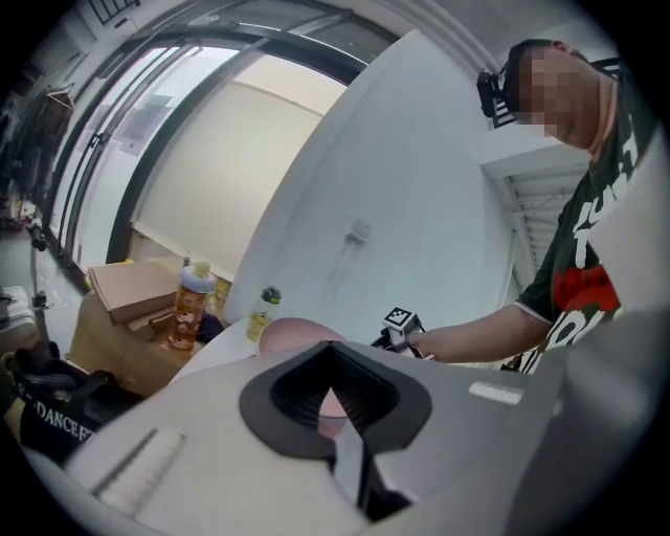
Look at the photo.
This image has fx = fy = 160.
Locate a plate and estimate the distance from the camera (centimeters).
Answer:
(297, 338), 35 centimetres
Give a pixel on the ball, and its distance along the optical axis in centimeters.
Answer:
Not visible.
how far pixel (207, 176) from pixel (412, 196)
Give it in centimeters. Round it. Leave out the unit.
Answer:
114
